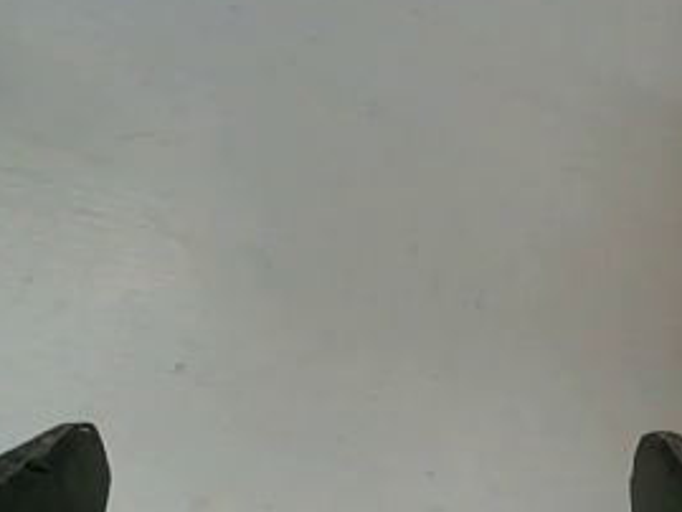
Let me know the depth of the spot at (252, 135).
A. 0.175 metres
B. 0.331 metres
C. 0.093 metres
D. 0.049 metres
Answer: B. 0.331 metres
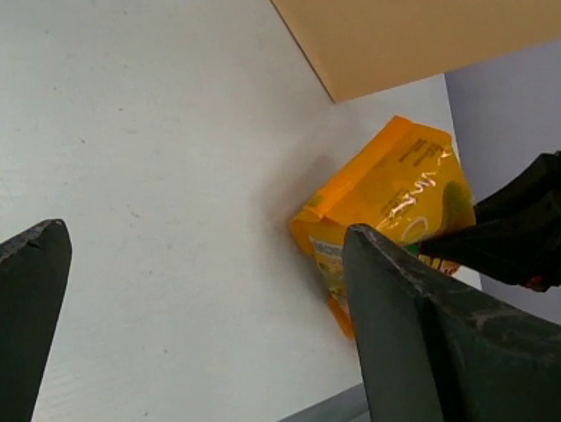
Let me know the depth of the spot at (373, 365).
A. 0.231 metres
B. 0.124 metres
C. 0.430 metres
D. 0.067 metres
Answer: B. 0.124 metres
